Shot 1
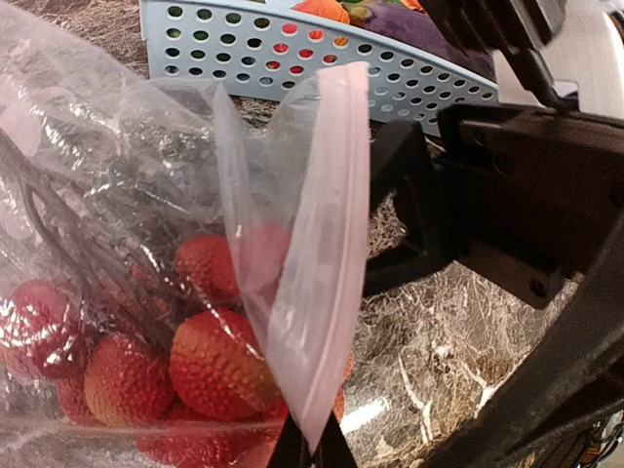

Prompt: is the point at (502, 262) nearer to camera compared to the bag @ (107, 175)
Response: yes

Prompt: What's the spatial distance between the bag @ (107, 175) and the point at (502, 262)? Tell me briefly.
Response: Around 7.8 in.

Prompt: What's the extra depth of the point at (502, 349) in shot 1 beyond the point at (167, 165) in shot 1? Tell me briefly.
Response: Approximately 2.2 in.

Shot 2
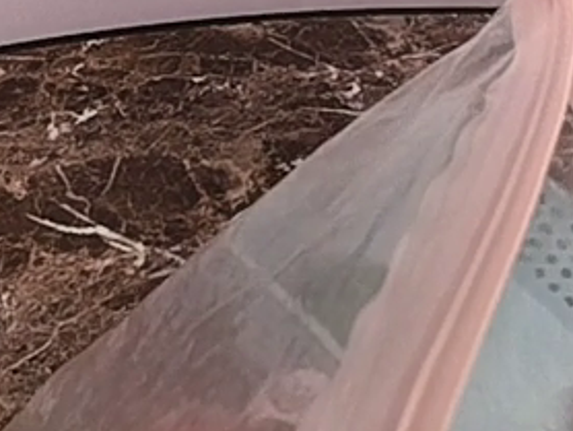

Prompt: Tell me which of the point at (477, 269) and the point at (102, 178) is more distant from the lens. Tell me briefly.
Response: My answer is the point at (102, 178).

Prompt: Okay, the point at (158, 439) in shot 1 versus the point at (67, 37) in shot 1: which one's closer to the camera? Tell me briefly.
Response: Going with the point at (158, 439) in shot 1.

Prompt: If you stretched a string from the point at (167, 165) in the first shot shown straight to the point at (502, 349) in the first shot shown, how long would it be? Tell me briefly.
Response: Roughly 11.2 in.

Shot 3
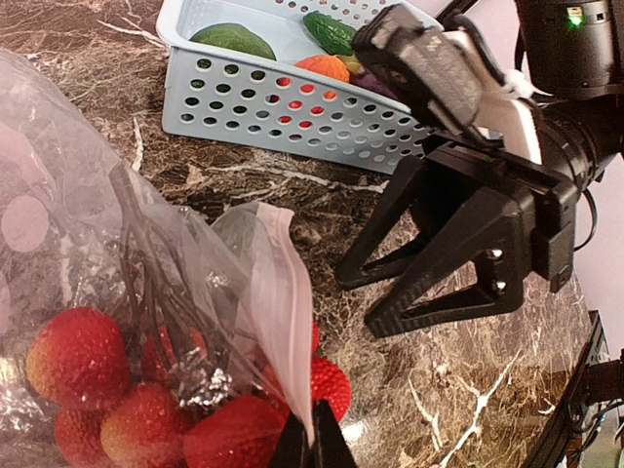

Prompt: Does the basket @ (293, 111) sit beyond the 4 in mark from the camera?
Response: yes

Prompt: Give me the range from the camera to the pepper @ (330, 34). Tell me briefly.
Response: Around 11.5 in.

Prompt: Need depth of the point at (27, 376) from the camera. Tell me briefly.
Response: Around 4.4 in.

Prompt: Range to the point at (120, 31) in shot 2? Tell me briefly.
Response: Around 22.2 in.

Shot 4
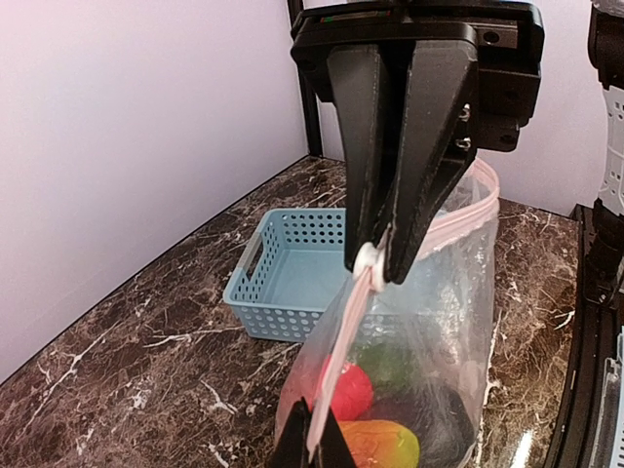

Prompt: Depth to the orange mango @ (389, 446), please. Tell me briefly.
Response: Somewhere near 5.2 in.

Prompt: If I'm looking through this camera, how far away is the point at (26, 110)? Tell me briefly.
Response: I'd estimate 14.8 in.

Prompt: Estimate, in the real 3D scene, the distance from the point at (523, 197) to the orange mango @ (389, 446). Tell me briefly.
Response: It comes to 28.6 in.

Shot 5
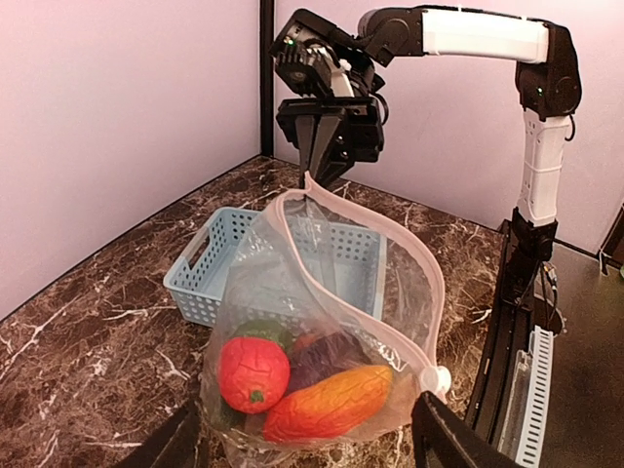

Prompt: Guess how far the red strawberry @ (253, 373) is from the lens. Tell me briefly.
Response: Roughly 9.1 in.

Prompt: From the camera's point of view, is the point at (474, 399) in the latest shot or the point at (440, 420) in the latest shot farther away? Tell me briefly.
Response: The point at (474, 399) in the latest shot is more distant.

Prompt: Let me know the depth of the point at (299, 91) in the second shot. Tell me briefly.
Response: Estimated at 22.1 in.

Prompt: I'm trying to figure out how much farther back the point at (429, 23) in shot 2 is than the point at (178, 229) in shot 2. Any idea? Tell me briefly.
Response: 9.4 in farther.

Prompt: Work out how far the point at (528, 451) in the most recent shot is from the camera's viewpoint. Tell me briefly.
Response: Its depth is about 11.9 in.

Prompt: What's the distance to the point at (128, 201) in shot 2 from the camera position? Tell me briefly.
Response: Close to 17.8 in.

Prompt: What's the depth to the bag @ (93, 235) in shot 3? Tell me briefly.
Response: It's roughly 6.4 in from the lens.

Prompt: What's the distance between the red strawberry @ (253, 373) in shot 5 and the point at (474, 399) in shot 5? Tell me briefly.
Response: I get 13.0 in.

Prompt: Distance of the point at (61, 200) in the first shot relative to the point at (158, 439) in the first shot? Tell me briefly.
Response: The distance is about 5.3 in.

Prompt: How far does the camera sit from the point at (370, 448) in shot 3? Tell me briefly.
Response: I'd estimate 7.4 in.

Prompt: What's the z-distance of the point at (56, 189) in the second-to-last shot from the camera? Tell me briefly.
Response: About 18.0 in from the camera.

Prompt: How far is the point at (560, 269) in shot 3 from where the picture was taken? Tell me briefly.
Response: Somewhere near 4.8 in.

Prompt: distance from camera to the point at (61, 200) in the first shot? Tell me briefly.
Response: Depth: 6.0 in.

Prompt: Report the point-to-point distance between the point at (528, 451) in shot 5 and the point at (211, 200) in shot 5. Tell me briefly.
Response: About 30.6 in.

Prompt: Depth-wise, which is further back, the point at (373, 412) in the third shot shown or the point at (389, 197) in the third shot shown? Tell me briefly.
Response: My answer is the point at (373, 412) in the third shot shown.

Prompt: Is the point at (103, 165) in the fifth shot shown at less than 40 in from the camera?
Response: yes

